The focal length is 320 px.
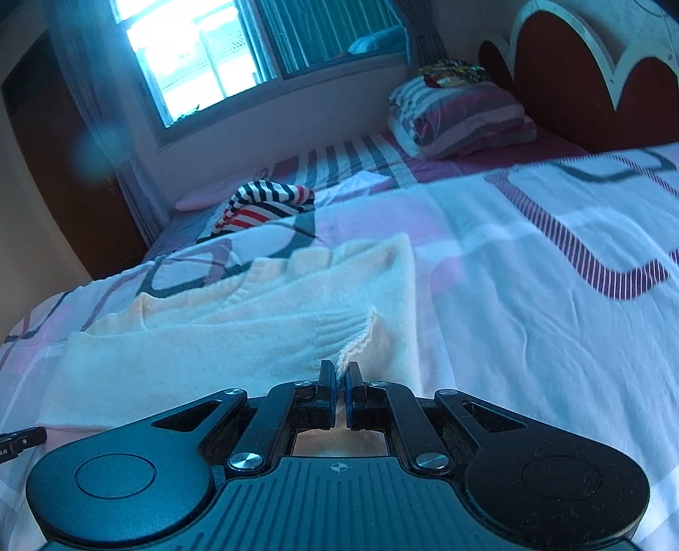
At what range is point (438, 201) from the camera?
1.020 ft

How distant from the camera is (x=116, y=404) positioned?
207mm

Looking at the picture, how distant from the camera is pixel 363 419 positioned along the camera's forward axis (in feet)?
0.31

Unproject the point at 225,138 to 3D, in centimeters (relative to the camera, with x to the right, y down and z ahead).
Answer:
(-66.2, -91.0, 160.5)

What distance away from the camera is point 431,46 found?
4.177ft

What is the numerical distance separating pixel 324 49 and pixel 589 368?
2.35 m

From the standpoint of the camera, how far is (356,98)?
151.8cm

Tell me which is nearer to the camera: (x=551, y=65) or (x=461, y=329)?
(x=461, y=329)

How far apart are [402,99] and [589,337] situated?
1.46 meters

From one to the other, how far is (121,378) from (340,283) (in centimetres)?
21.6

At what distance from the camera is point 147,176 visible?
164.9 centimetres

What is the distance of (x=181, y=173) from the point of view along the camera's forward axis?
5.556 ft

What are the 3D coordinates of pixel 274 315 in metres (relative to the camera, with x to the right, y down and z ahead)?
(-0.049, 0.016, 0.239)

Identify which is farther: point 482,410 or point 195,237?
point 195,237

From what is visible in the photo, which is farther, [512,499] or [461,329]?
[461,329]

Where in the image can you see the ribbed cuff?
(356,339)

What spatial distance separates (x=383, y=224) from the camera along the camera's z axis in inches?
11.83

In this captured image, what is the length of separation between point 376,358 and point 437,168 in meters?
1.04
